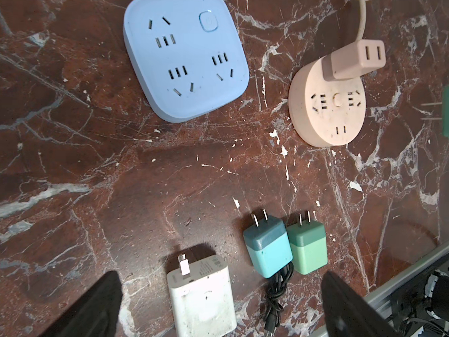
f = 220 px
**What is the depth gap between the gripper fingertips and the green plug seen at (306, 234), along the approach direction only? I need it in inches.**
5.0 in

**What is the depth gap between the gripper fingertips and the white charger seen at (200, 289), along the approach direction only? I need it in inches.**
2.6 in

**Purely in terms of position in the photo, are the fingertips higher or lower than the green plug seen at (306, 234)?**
lower

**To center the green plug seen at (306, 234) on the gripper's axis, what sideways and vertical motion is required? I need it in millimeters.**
95 mm right, 96 mm down

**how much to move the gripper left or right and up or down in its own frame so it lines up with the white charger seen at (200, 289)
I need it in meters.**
0.019 m left, 0.095 m down

